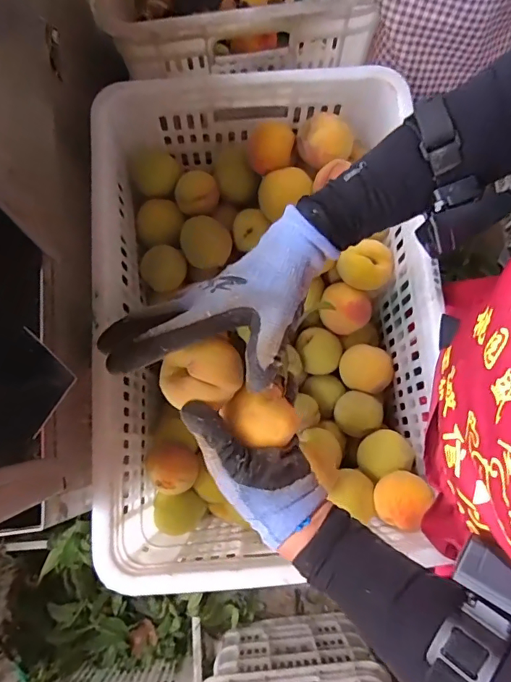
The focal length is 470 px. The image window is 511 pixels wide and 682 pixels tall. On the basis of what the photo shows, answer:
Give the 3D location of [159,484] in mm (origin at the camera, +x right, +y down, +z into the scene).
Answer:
(-111, 167, 541)

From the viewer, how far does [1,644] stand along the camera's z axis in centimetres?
112.0

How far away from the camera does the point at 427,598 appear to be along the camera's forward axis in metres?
0.324

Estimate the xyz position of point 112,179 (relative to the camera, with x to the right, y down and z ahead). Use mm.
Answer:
(-164, -186, 537)

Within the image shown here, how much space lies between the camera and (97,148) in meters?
0.522

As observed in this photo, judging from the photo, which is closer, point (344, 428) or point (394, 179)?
point (394, 179)

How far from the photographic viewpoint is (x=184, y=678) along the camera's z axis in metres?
1.115

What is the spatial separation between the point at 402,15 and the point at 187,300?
0.435m

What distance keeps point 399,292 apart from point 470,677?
0.372 metres

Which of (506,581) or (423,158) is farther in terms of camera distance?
(423,158)

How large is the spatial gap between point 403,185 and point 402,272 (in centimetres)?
19.8

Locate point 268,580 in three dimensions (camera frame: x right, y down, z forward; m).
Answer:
(0.012, 0.213, 0.417)

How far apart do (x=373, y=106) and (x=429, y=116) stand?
23.3 cm

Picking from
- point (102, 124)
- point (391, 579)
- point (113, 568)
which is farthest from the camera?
point (102, 124)

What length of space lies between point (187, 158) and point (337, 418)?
40.2 cm

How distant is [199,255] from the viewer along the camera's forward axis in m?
0.601

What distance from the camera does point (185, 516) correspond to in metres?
0.584

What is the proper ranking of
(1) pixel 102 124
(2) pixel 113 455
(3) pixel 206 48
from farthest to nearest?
(3) pixel 206 48 > (1) pixel 102 124 > (2) pixel 113 455

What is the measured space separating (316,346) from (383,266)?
13.2 centimetres

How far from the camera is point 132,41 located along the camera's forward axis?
55.9 cm

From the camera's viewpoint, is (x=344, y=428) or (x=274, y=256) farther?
(x=344, y=428)

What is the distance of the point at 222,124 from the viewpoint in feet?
1.917

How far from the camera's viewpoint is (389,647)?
0.315 metres
